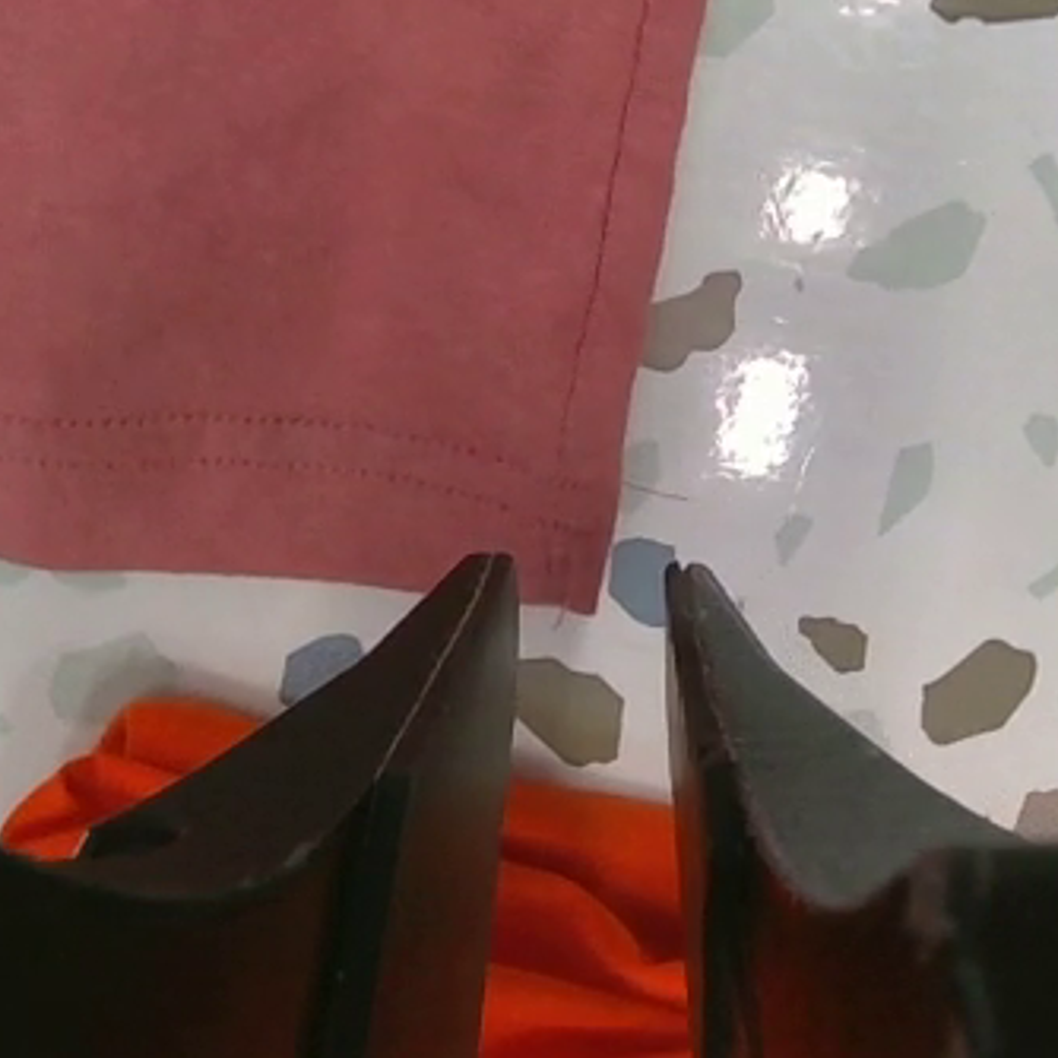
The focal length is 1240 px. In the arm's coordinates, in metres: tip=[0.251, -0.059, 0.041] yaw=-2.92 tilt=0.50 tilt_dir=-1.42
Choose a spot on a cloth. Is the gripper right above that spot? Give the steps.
Cloth: pixel (163, 11)
Going straight down, the gripper lands at: (588, 472)
Gap right in the picture ≈ -0.052 m
Gap up in the picture ≈ 0.064 m
Picture right, in the arm's axes = (cos(yaw), sin(yaw)) = (cos(-2.92), sin(-2.92)) = (-0.976, -0.220)
Picture up, in the arm's axes = (-sin(yaw), cos(yaw)) = (0.220, -0.976)
Move = gap right × picture right + gap up × picture up = -0.052 × (-0.976, -0.220) + 0.064 × (0.220, -0.976) = (0.065, -0.051) m
New position = tip + move = (0.251, -0.059) + (0.065, -0.051) = (0.316, -0.110) m
Length of the move = √(0.065² + (-0.051)²) = 0.083 m
Lined up (within 0.02 m)? 0.083 ≥ 0.02, so no
